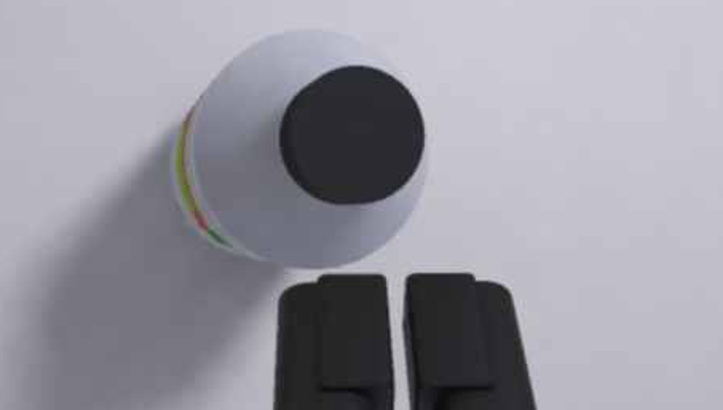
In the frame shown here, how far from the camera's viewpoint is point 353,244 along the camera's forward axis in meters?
0.24

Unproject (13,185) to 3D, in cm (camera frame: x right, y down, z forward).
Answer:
(-12.0, -0.7, 31.9)

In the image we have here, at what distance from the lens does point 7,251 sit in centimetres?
31.8

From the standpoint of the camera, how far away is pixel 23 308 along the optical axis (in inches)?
12.57

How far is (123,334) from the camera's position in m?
0.33

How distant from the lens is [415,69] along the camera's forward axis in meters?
0.36

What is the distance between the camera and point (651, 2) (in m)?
0.39

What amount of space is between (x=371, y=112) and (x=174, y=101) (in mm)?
147

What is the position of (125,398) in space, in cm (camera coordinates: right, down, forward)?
(-8.3, 6.8, 32.8)

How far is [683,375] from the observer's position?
0.39m

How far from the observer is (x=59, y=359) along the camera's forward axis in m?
0.32
